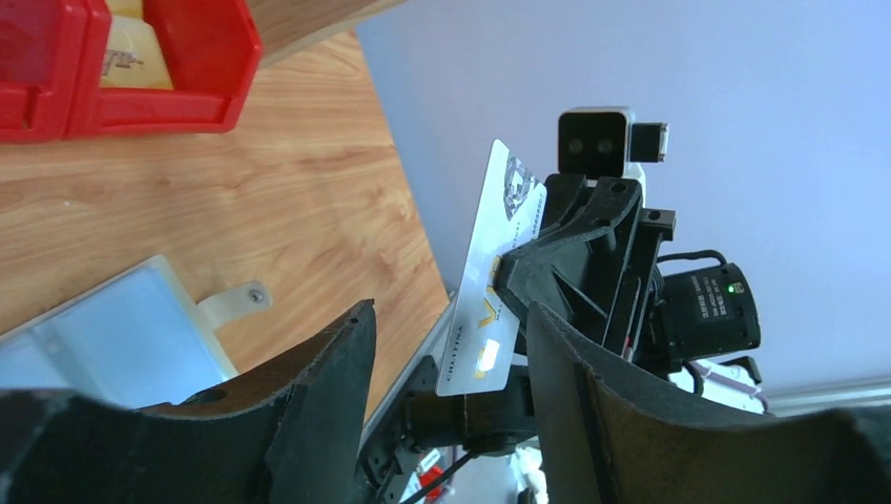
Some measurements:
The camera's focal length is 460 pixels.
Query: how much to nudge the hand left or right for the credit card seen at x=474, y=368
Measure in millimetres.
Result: 9 right
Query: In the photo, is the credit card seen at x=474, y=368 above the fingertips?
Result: no
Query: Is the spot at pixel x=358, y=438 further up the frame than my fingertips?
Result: no
